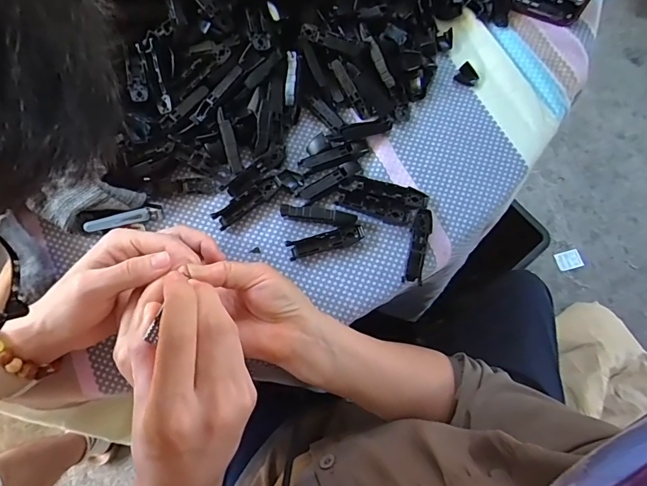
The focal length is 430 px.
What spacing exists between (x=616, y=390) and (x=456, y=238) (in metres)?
0.892

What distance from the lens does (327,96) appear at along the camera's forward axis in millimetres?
421

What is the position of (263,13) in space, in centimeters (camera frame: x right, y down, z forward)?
(-5.5, -21.2, 39.6)

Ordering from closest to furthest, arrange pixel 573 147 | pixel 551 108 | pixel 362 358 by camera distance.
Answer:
1. pixel 362 358
2. pixel 551 108
3. pixel 573 147

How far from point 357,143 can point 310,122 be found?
0.176 feet

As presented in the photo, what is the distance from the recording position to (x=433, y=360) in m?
0.398

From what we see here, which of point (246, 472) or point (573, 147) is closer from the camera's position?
point (246, 472)

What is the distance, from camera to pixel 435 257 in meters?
0.391

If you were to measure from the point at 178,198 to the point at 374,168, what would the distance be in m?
0.187

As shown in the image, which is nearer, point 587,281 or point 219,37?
point 219,37

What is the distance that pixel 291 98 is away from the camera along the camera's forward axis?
41.1cm

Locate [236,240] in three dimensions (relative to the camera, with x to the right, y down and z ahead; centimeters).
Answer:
(-7.9, -0.2, 39.0)

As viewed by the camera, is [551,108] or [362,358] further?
[551,108]

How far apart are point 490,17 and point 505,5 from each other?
0.077 ft

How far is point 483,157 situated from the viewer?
41.7cm

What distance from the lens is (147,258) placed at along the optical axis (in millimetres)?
296

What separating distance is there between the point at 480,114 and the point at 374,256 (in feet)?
0.607

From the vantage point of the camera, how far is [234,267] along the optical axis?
309 millimetres

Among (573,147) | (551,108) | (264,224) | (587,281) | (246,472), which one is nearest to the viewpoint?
(264,224)

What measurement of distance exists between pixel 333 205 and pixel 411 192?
73 millimetres

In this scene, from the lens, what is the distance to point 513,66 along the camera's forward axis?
44.7 cm

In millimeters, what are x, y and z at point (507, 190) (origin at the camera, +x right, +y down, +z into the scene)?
(175, -50, 408)

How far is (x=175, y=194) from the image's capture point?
0.400 m
